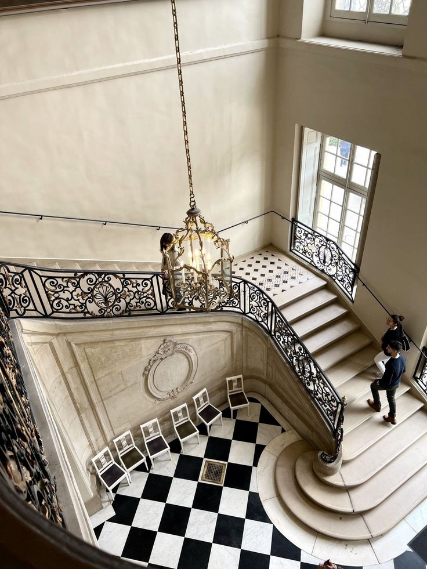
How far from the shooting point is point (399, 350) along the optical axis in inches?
231

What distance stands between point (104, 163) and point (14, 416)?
4.99 metres

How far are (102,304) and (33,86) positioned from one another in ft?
9.60

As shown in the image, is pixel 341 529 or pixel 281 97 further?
pixel 281 97

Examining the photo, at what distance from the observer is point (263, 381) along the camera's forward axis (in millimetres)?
7699

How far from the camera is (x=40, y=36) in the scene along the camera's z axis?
511 cm

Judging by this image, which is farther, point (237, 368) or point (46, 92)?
point (237, 368)

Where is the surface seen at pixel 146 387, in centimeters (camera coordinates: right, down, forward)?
(-110, 168, 684)

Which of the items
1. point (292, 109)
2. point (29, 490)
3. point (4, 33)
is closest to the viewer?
point (29, 490)

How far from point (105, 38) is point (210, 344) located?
474cm

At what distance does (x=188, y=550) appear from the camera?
233 inches

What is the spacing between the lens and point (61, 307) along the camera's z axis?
543cm

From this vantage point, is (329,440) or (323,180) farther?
(323,180)

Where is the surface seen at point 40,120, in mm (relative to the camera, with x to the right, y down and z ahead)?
(-2320, -2192, 5594)

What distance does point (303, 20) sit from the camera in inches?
253

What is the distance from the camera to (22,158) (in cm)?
568

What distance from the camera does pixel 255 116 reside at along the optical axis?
7484 millimetres

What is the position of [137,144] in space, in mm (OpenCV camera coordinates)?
(-1173, -2166, 6469)

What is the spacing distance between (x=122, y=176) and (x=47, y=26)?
7.02ft

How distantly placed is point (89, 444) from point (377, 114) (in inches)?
257

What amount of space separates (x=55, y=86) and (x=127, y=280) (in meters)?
2.72

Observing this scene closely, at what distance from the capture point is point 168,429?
24.7ft

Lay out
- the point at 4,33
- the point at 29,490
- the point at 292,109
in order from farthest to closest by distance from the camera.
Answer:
1. the point at 292,109
2. the point at 4,33
3. the point at 29,490
